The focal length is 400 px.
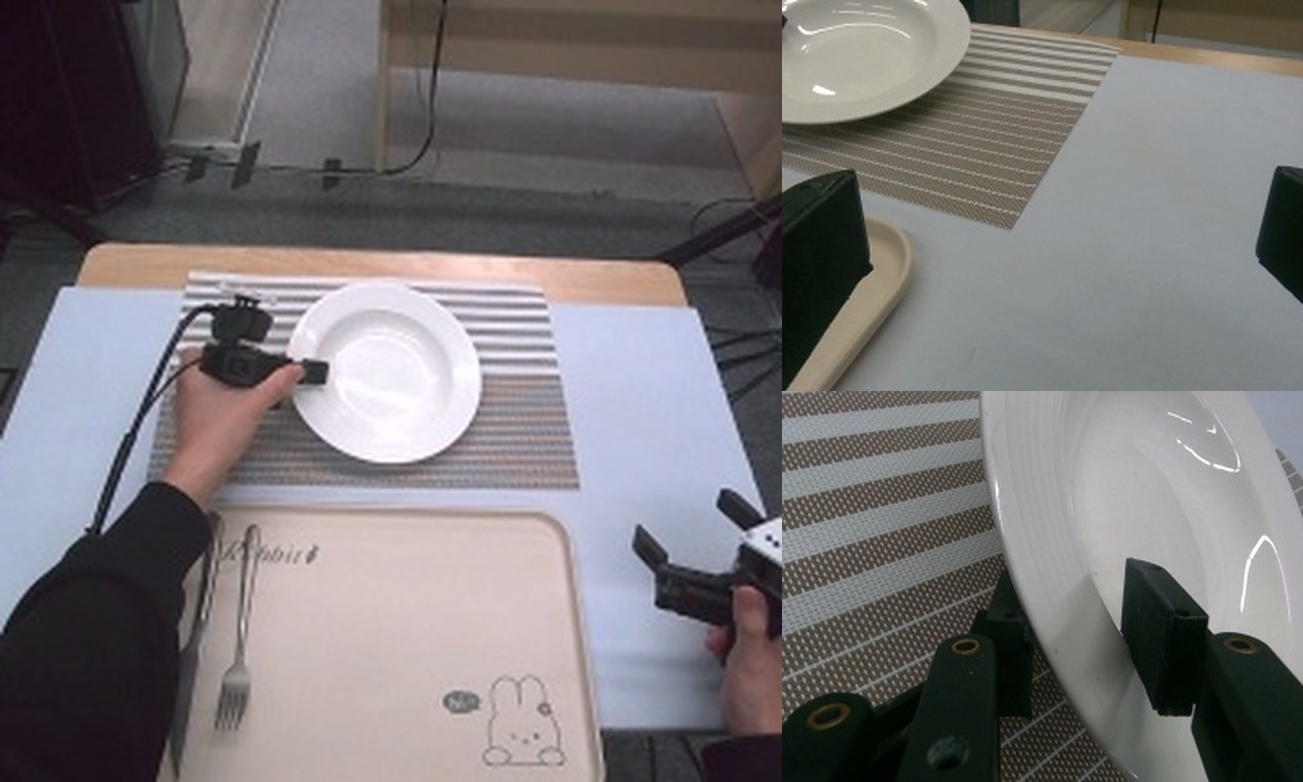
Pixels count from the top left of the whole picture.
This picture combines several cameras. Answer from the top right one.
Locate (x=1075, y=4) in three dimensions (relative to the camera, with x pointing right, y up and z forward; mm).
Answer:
(232, 1355, 2795)

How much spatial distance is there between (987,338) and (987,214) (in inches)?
3.02

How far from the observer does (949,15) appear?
1.181ft

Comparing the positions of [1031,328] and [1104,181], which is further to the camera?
[1104,181]

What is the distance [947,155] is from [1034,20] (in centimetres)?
251.6

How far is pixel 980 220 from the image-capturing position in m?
0.22

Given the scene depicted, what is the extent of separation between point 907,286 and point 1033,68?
0.868ft

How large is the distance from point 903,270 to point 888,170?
0.329ft

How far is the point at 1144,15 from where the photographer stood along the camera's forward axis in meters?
1.37

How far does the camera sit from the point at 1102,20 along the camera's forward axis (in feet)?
8.26

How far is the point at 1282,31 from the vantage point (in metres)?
1.29

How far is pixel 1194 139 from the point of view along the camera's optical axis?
0.28 metres

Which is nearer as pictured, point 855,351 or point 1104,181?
point 855,351

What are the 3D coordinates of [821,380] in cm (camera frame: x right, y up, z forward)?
(-8.2, -6.9, 14.5)

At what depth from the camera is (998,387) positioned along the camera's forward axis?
153 millimetres

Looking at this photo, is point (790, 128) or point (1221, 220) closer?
point (1221, 220)

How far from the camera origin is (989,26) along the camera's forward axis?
18.67 inches

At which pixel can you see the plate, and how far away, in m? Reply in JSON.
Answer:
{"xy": [830, 45], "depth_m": 0.356}
